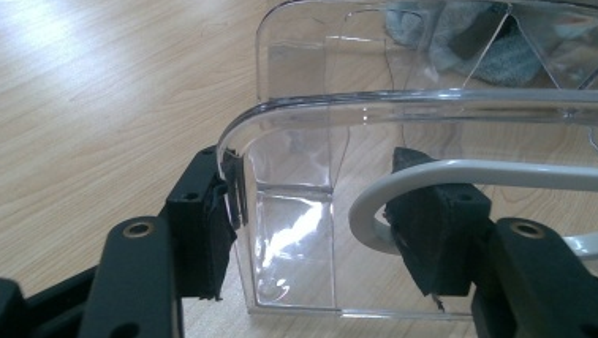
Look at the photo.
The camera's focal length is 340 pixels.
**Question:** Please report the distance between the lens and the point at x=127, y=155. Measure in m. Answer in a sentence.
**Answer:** The point at x=127, y=155 sits 0.23 meters from the camera.

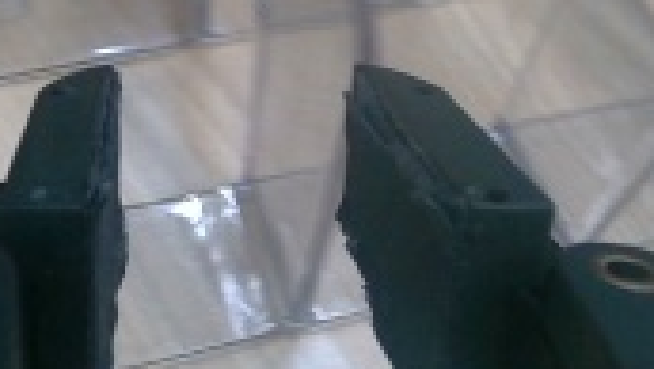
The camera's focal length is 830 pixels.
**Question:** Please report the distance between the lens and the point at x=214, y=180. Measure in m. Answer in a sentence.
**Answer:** The point at x=214, y=180 sits 0.25 meters from the camera.

